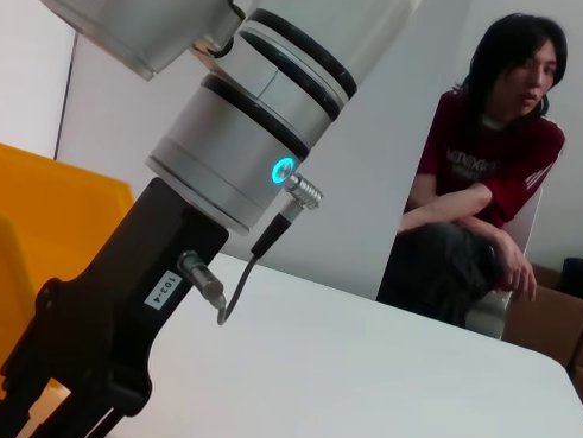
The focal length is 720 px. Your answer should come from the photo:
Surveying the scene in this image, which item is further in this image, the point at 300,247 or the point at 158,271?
the point at 300,247

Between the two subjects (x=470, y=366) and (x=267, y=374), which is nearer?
(x=267, y=374)

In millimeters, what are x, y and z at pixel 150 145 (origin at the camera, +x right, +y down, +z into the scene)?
(-162, -85, 830)

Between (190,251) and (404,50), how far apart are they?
0.524 m

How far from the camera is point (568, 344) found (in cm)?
260.9

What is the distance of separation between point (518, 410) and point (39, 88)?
0.565 m

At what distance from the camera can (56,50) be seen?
0.778 metres

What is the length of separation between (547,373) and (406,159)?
260 mm

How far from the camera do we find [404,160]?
2.596 ft

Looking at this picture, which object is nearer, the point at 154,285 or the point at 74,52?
the point at 154,285

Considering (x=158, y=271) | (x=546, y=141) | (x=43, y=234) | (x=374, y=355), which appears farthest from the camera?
(x=546, y=141)

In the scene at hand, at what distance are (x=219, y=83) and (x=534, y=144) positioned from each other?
1605 mm

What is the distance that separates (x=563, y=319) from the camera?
8.499ft

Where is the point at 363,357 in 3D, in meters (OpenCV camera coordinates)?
(0.062, 0.120, 0.622)

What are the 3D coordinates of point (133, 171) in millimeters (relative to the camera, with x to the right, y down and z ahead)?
(-184, -55, 840)

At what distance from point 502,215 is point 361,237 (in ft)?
3.660

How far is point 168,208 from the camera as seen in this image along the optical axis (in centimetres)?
30.7

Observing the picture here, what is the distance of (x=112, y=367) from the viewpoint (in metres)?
0.293

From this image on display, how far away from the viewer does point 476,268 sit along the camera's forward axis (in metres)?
1.846

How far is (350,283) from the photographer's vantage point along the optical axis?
0.828 metres

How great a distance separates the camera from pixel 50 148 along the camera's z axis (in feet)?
2.745

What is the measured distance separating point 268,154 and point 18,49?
1.625 feet

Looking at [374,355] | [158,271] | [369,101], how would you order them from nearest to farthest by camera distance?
1. [158,271]
2. [374,355]
3. [369,101]
